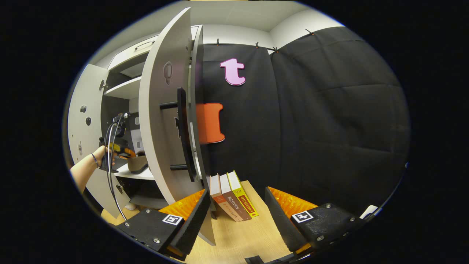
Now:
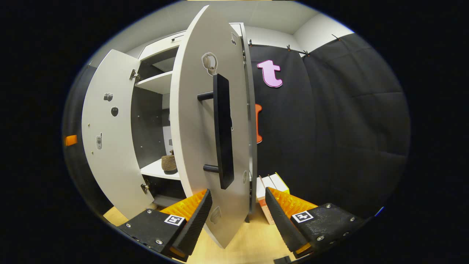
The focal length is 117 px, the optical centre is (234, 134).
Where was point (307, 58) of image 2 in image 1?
[275, 55]
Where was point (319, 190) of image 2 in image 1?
[290, 185]
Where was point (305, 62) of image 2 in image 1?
[272, 58]
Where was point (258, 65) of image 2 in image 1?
[220, 64]
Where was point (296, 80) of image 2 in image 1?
[260, 77]
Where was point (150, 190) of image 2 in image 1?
[125, 191]
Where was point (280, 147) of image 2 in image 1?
[244, 145]
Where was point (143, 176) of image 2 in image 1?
[116, 177]
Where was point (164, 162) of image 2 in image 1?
[129, 163]
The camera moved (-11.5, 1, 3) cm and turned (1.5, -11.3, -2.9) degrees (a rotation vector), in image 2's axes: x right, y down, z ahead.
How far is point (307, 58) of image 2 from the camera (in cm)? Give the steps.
Match in image 1: (275, 55)
Lens distortion: too large to triangulate
Estimated depth ≈ 80.1 cm
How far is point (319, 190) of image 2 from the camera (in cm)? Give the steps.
Match in image 1: (290, 185)
Lens distortion: too large to triangulate
Estimated depth ≈ 76.7 cm
